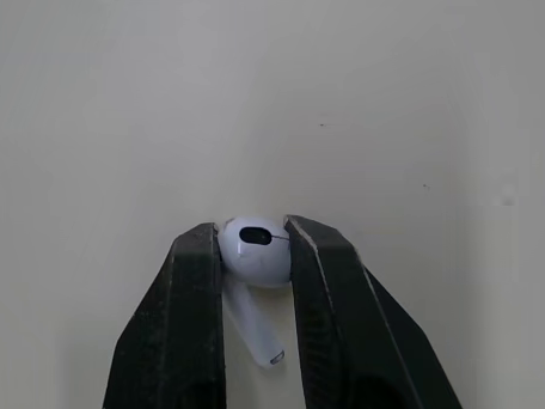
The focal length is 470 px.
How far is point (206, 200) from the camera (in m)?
0.105
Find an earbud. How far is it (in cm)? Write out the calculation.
Position in the image: (253, 245)
Opposite edges: (254, 218), (254, 358)
Apparent span = 358 - 218 = 140 px
Physical span ≈ 2.9 cm
Depth = focal length * physical span / apparent span = 470 * 2.9 / 140 = 9.7 cm
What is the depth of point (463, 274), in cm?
10.3
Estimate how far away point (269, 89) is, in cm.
10.7
